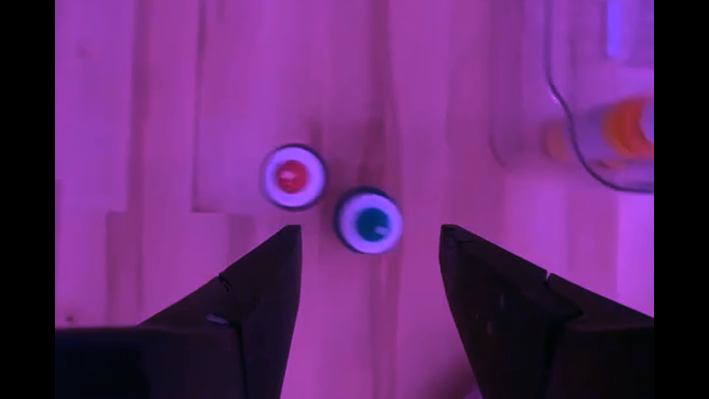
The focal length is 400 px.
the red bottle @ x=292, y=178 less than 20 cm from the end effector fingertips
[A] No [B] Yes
[B]
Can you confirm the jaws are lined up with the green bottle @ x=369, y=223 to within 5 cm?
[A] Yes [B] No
[A]
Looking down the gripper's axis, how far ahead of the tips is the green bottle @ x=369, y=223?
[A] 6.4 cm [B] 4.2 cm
[A]
